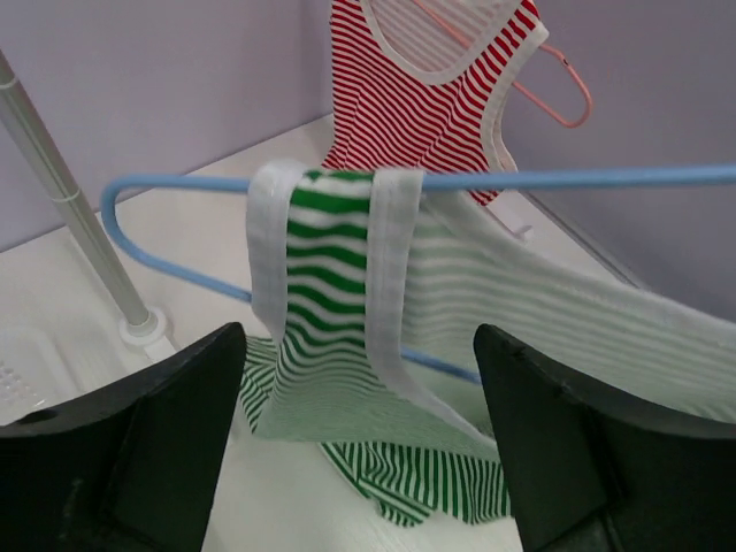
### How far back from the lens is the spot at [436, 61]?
Maybe 17.7 in.

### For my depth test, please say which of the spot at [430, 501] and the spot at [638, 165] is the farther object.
The spot at [638, 165], by depth.

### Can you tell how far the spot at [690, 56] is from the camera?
21.0 in, roughly.

